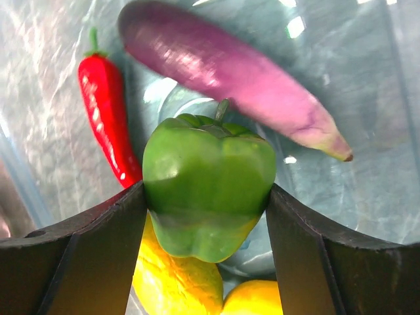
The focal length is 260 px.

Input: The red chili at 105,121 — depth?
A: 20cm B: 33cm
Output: A: 20cm
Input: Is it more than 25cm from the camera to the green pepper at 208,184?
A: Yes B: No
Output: B: No
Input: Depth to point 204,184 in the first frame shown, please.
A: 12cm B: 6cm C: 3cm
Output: A: 12cm
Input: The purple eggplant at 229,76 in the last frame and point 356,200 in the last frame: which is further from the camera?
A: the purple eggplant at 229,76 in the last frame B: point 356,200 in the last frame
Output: B: point 356,200 in the last frame
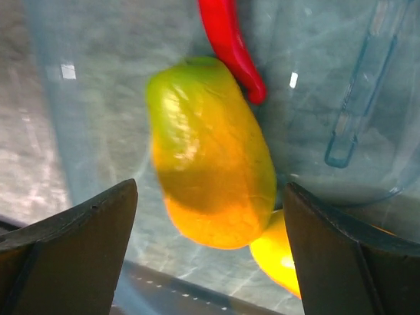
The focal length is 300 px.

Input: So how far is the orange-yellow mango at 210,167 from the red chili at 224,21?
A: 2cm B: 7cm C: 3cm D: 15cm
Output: B: 7cm
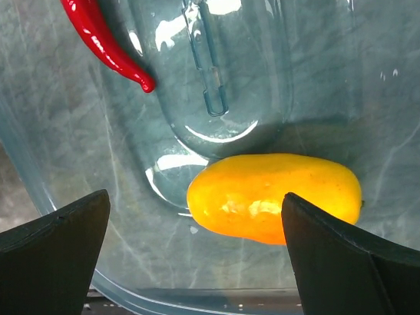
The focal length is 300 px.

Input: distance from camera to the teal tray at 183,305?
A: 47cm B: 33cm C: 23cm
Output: B: 33cm
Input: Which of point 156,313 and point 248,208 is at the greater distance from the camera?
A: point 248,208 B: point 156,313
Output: B: point 156,313
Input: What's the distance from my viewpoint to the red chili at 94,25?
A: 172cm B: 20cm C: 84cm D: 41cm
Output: B: 20cm
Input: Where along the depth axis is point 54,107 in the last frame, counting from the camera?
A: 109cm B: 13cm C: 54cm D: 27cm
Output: D: 27cm
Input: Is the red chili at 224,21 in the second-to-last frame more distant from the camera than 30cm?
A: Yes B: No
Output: B: No
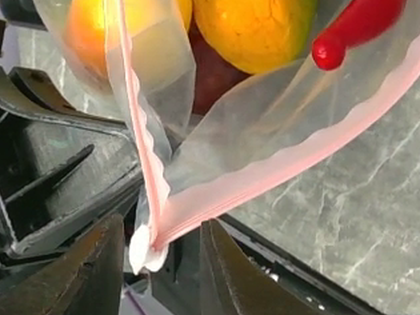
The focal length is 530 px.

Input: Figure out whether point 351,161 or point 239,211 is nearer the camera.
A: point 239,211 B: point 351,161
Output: B: point 351,161
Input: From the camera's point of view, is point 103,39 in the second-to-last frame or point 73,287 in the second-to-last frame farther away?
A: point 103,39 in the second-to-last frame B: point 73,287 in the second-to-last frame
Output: A: point 103,39 in the second-to-last frame
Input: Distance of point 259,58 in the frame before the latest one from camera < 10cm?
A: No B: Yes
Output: A: No
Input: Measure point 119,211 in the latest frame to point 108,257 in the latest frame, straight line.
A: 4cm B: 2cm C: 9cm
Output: C: 9cm
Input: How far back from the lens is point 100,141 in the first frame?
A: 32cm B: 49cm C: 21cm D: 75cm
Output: C: 21cm
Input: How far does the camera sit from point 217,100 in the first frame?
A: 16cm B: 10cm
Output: A: 16cm
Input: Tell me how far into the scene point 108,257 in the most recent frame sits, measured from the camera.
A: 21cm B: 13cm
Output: B: 13cm
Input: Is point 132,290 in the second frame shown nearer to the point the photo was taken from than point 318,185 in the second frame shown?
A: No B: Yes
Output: A: No
